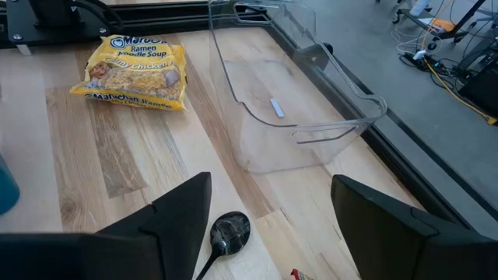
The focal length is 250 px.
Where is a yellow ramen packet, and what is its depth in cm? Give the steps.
Position in the image: (136, 74)
Edges: (86, 66), (186, 77)
Apparent size = √((186 − 86)² + (77 − 66)²) = 101 px
Real size ≈ 13.1 cm
Depth = focal length × real size ÷ apparent size = 250 × 13.1 ÷ 101 = 32.4 cm
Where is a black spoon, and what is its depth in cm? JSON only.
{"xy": [226, 234], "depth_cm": 25.9}
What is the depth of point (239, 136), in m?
0.290
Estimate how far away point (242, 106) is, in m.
0.247
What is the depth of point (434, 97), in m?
2.246
